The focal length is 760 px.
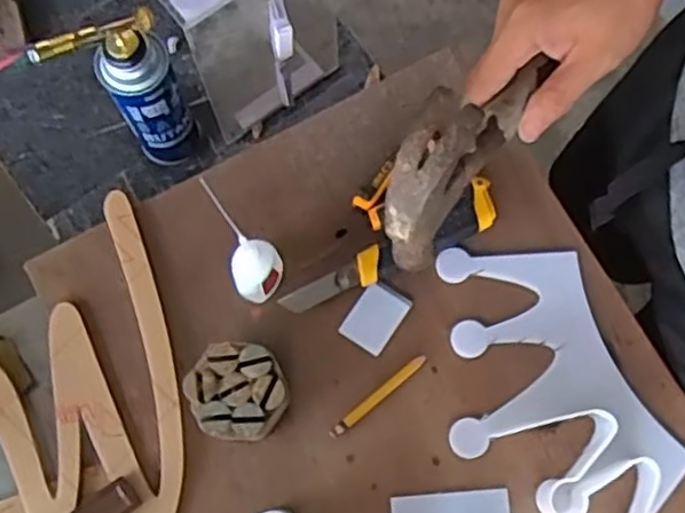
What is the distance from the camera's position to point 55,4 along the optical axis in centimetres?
91.9

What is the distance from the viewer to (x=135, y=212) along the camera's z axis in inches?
25.10

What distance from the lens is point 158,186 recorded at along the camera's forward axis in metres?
0.860

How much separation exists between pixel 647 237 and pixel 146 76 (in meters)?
0.463

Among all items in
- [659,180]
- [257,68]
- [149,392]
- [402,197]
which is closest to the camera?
[402,197]

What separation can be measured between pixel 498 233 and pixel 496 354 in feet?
0.338

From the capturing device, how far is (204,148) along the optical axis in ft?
2.863

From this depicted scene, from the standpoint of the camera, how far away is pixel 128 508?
0.572 metres

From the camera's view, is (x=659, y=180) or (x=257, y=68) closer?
(x=659, y=180)

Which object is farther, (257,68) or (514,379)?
(257,68)

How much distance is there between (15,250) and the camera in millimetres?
1478

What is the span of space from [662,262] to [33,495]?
520 millimetres

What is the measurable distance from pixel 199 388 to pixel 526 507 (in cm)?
26.9

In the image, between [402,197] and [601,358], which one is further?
[601,358]

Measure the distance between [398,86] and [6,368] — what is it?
403 millimetres

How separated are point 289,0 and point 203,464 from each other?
42.9cm

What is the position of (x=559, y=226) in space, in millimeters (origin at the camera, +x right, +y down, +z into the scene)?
(184, -25, 636)

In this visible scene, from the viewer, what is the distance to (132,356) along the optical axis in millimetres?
607

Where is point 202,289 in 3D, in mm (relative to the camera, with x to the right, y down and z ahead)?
(-115, 28, 628)

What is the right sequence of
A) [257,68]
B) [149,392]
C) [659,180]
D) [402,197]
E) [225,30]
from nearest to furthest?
1. [402,197]
2. [659,180]
3. [149,392]
4. [225,30]
5. [257,68]

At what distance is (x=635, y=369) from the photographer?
605mm

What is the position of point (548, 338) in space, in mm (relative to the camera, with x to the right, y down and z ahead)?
(168, 67, 607)

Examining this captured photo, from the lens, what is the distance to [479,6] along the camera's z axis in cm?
159.4
